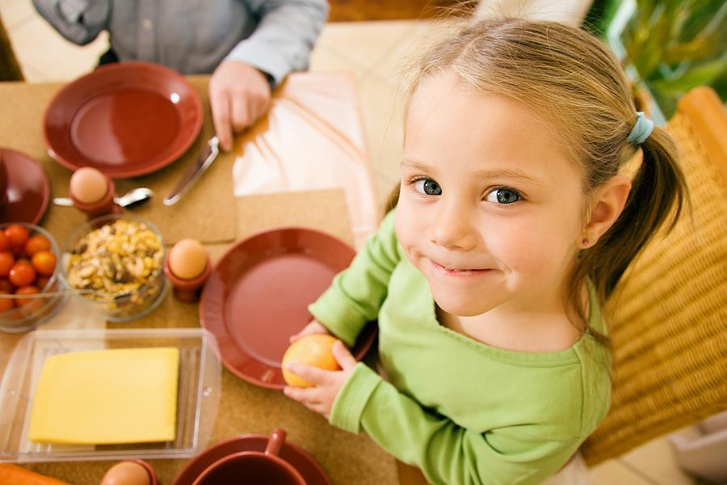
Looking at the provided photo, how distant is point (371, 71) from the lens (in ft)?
8.11

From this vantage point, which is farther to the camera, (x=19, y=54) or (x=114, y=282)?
(x=19, y=54)

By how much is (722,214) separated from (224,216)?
78 centimetres

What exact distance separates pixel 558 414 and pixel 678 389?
271 millimetres

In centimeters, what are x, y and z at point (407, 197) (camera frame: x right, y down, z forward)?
(5, -5, 63)

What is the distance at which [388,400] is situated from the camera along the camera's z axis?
0.74 m

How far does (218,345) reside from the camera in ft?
2.64

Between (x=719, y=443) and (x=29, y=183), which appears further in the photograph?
(x=719, y=443)

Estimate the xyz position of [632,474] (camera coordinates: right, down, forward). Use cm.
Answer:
(79, 68, 157)

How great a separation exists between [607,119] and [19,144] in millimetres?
1011

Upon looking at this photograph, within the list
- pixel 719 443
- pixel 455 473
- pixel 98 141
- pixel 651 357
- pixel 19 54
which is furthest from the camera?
pixel 19 54

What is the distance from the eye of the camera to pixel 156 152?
1014 millimetres

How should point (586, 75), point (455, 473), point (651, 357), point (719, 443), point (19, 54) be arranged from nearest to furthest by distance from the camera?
point (586, 75) < point (455, 473) < point (651, 357) < point (719, 443) < point (19, 54)

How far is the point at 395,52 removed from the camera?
2.51 metres

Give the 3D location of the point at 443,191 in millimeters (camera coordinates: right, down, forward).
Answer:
(85, -55, 568)

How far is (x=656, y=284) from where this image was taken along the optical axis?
0.85 m

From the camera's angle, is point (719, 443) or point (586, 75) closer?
point (586, 75)

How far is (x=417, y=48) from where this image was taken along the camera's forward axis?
66cm

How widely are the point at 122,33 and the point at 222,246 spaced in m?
0.71

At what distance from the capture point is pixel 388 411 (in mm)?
737

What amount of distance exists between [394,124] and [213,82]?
4.48 feet

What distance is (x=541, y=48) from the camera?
54 centimetres

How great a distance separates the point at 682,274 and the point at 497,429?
38cm
